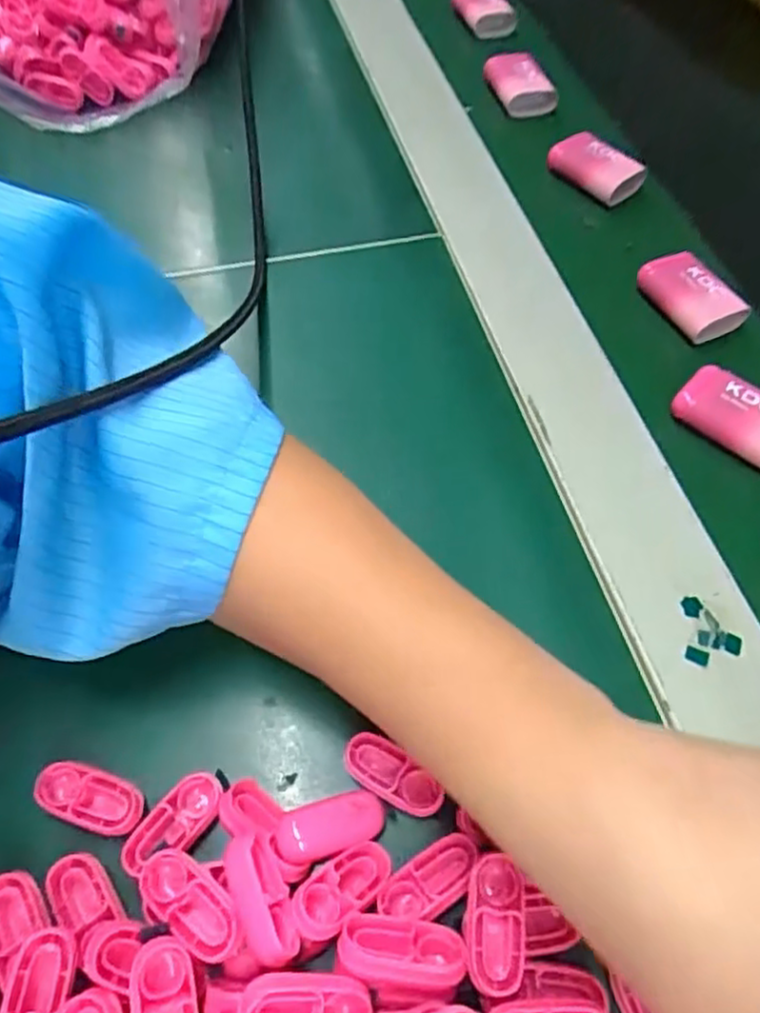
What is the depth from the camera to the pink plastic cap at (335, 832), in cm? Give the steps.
Opposite edges: (275, 846), (383, 807)
Physical span across the line of sight ≈ 3.5 cm
Span in pixels = √((383 - 275)² + (846 - 807)²) = 115 px
Focal length ≈ 670 px
Depth = focal length × physical span / span in pixels = 670 × 3.5 / 115 = 20.4 cm
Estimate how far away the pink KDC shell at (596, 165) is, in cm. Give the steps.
Opposite edges: (556, 143), (634, 194)
Physical span across the line of sight ≈ 5.6 cm
Span in pixels = √((634 - 556)² + (194 - 143)²) = 93 px
Depth = focal length × physical span / span in pixels = 670 × 5.6 / 93 = 40.3 cm
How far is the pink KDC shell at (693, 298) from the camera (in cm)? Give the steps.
Opposite edges: (654, 259), (729, 333)
Physical span across the line of sight ≈ 5.4 cm
Span in pixels = √((729 - 654)² + (333 - 259)²) = 105 px
Depth = focal length × physical span / span in pixels = 670 × 5.4 / 105 = 34.5 cm
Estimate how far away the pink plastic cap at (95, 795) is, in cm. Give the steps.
Opposite edges: (37, 776), (141, 819)
Physical span across the line of sight ≈ 3.6 cm
Span in pixels = √((141 - 37)² + (819 - 776)²) = 113 px
Depth = focal length × physical span / span in pixels = 670 × 3.6 / 113 = 21.3 cm
